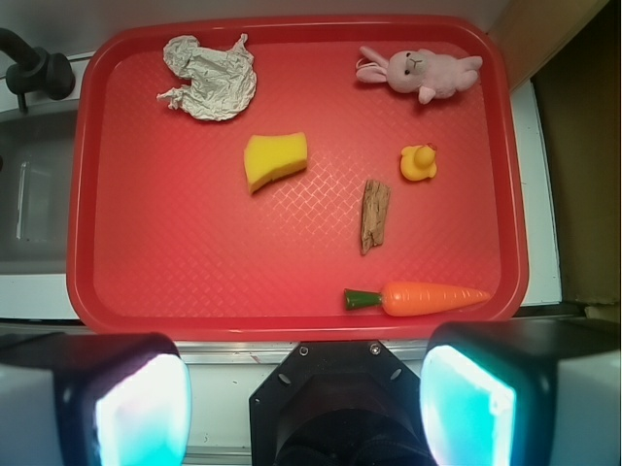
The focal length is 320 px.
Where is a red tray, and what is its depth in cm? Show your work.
Position in the image: (292, 300)
Edge pixels: (74, 181), (517, 175)
Size in the image = √((517 - 74)² + (181 - 175)²) = 443 px
Physical size ≈ 41.1 cm
Distance from the camera = focal length · physical size / size in the image = 320 · 41.1 / 443 = 29.7 cm
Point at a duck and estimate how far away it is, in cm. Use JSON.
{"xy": [417, 163], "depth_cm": 28.2}
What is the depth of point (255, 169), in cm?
27.5
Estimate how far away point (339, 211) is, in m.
0.29
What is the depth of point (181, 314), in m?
0.29
